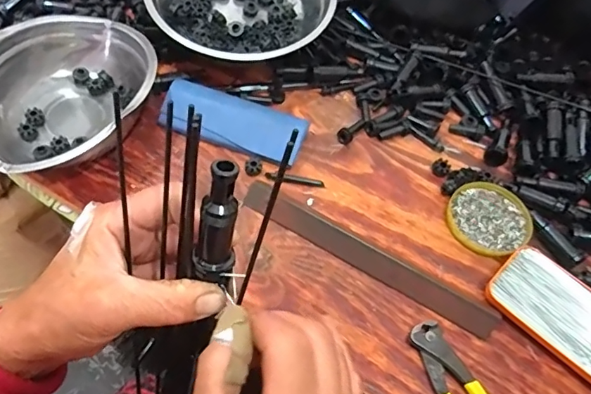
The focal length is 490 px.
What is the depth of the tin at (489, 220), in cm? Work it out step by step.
Edges: (446, 221), (532, 221)
Real size ~ 9.0 cm
Apparent size = 532 - 446 = 86 px
Distance from the camera = focal length * real size / apparent size = 490 * 9.0 / 86 = 51.3 cm
